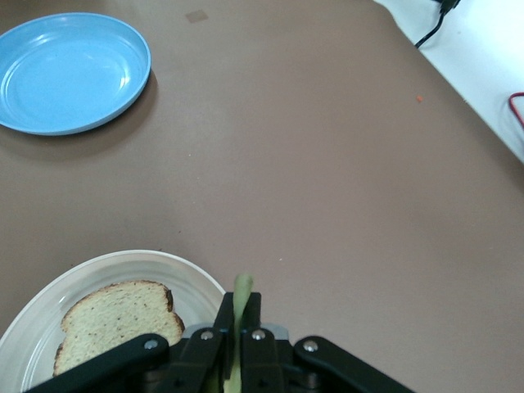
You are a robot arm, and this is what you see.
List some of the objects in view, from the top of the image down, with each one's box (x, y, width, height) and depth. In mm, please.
blue plate: [0, 13, 151, 122]; 401 mm
white plate: [0, 251, 224, 142]; 254 mm
slice of bread: [53, 280, 131, 96]; 266 mm

